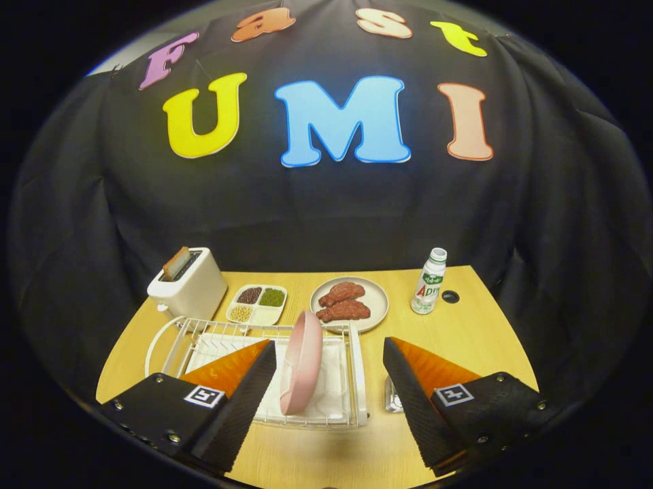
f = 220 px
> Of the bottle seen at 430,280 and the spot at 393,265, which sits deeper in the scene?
the spot at 393,265
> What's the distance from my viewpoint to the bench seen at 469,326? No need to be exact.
approximately 44 centimetres
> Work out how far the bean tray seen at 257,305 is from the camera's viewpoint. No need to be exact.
approximately 57 centimetres
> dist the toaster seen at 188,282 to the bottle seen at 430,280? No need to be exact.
approximately 57 centimetres
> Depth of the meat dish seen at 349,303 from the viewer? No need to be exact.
approximately 56 centimetres
